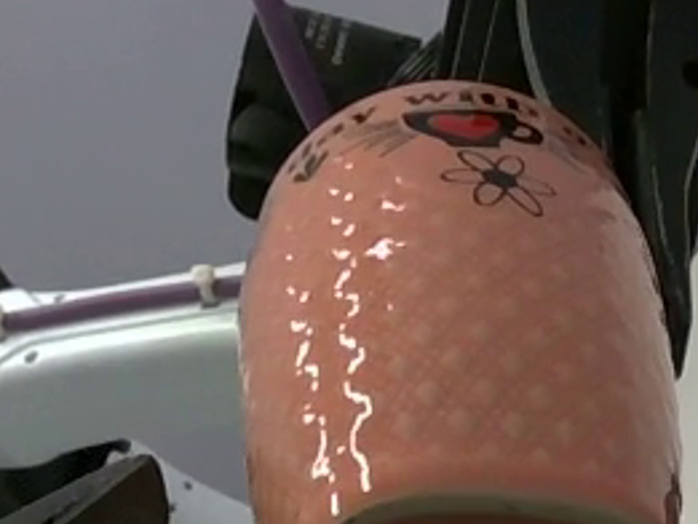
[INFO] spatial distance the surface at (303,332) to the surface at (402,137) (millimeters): 39
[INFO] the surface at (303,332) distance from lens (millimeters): 133
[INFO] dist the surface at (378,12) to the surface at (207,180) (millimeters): 172
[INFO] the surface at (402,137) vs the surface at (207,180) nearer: surface at (402,137)
